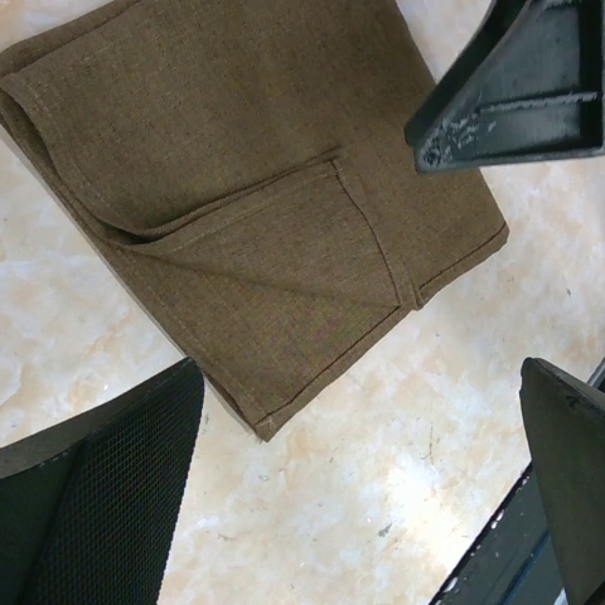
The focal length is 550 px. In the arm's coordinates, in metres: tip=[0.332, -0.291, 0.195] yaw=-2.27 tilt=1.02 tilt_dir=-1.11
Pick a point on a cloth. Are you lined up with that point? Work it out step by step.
Cloth: at (202, 116)
Going straight down, the gripper lands at: (186, 346)
Gap right in the picture ≈ 0.005 m
Gap up in the picture ≈ 0.127 m
Picture right, in the arm's axes = (cos(yaw), sin(yaw)) = (cos(-2.27), sin(-2.27)) = (-0.644, -0.765)
Picture up, in the arm's axes = (-sin(yaw), cos(yaw)) = (0.765, -0.644)
Move = gap right × picture right + gap up × picture up = 0.005 × (-0.644, -0.765) + 0.127 × (0.765, -0.644) = (0.094, -0.086) m
Target = tip + move = (0.332, -0.291) + (0.094, -0.086) = (0.426, -0.377) m
Length of the move = √(0.094² + (-0.086)²) = 0.127 m
Lined up (within 0.02 m)? 0.127 ≥ 0.02, so no
